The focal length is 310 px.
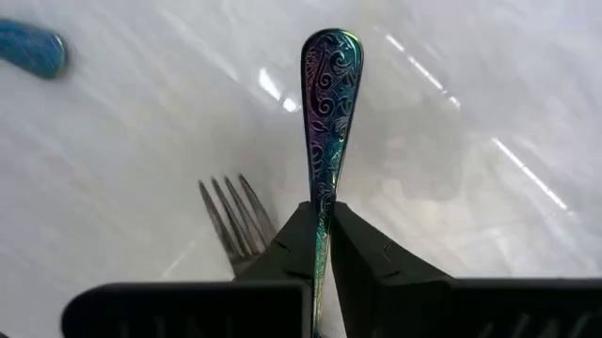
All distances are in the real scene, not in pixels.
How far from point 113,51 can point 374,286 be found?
0.447ft

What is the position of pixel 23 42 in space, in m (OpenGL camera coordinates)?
(-0.112, 0.051, -0.123)

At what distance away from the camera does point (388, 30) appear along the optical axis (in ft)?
0.382

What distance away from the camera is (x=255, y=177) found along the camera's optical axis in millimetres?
135

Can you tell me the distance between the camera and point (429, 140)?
0.125 metres

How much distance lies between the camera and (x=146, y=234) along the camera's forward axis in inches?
5.75

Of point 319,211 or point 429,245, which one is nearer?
point 319,211

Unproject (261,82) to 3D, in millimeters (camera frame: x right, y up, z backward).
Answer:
(-16, 35, -126)

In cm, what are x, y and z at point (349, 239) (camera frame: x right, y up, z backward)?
(1.3, -1.9, -7.9)

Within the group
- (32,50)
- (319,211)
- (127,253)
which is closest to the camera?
(319,211)

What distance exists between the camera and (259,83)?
12.6 cm

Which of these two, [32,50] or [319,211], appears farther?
[32,50]

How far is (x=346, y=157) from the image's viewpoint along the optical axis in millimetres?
128

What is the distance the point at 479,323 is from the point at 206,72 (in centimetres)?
12.3

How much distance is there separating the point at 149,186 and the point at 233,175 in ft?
0.135

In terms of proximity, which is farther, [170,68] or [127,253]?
[127,253]

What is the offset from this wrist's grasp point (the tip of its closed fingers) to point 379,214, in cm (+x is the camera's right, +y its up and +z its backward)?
(2.4, -0.2, -2.5)

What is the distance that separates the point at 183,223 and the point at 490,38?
149 mm

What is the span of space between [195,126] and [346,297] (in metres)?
0.093

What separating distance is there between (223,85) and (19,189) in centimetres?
11.5

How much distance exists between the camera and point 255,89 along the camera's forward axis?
127 mm

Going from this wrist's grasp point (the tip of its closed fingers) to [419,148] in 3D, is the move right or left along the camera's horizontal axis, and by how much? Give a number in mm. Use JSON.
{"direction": "right", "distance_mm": 39}

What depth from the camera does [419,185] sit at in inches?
5.10

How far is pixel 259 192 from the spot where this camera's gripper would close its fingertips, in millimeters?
40

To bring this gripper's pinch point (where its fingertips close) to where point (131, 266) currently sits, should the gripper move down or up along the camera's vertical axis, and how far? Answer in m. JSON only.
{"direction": "down", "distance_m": 0.031}

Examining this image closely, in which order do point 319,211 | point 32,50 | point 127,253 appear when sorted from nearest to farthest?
1. point 319,211
2. point 32,50
3. point 127,253

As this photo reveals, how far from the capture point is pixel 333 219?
0.094 m
